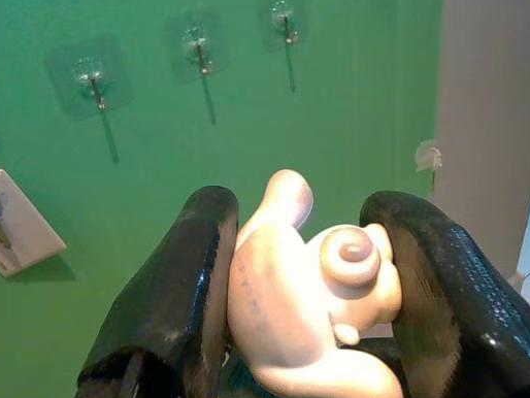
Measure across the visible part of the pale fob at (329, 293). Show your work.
True size ≈ 3.2 cm
Opposite edges: (229, 297), (400, 291)
Size in the image = √((400 - 229)² + (297 - 291)²) = 171 px
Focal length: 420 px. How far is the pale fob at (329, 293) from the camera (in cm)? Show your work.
Depth = focal length · true size / size in the image = 420 · 3.2 / 171 = 7.9 cm
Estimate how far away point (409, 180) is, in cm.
59.6
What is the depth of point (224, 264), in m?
0.077
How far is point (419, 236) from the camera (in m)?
0.075
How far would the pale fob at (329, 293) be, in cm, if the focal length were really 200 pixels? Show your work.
Depth = focal length · true size / size in the image = 200 · 3.2 / 171 = 3.7 cm
